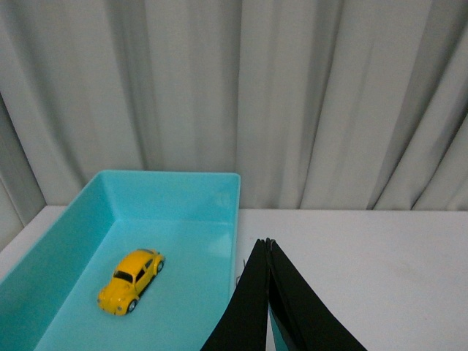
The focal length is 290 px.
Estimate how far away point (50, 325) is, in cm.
36.6
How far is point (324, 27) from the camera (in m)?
0.399
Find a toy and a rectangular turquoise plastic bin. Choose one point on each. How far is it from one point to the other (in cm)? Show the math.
Toy: at (142, 265), depth ≈ 39.8 cm
Rectangular turquoise plastic bin: at (47, 312), depth ≈ 36.3 cm
Offset across the image ≈ 11.9 cm
Depth offset = 39.8 - 36.3 = 3.5 cm
Total distance = sqrt(offset across the image^2 + depth offset^2) = sqrt(11.9^2 + 3.5^2) = 12.4 cm
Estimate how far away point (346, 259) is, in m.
0.470
